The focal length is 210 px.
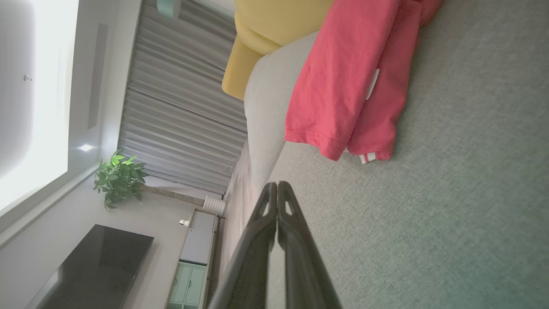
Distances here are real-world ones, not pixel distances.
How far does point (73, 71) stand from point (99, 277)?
2.498 meters

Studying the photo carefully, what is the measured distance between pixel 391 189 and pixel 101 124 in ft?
14.818

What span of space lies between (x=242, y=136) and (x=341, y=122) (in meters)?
3.828

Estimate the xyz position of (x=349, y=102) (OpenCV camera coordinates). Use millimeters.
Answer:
(63, -58, 177)

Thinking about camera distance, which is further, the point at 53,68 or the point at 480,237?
the point at 53,68

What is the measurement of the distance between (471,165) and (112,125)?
4469mm

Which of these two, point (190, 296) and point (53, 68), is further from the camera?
point (53, 68)

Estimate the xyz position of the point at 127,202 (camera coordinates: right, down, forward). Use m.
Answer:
(-2.217, 0.473, 3.133)

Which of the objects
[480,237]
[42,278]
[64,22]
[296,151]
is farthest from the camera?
[64,22]

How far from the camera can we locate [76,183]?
3.010m

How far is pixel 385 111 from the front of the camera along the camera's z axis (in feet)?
0.549

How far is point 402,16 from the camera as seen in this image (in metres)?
0.164

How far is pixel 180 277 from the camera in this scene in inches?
85.67

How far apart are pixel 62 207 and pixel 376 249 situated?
3.780 m

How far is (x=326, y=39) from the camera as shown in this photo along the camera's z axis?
0.686ft

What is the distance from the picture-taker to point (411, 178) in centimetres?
14.8

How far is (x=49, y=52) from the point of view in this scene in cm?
222.9

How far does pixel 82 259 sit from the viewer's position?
83.97 inches

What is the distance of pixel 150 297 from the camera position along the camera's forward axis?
2.181 m

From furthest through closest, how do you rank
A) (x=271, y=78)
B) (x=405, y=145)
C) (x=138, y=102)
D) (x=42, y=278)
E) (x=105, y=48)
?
(x=138, y=102) → (x=105, y=48) → (x=42, y=278) → (x=271, y=78) → (x=405, y=145)

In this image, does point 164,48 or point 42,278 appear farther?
point 164,48

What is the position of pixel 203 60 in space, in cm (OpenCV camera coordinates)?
(-111.2, -174.1, 327.9)

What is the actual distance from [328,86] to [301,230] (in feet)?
0.571
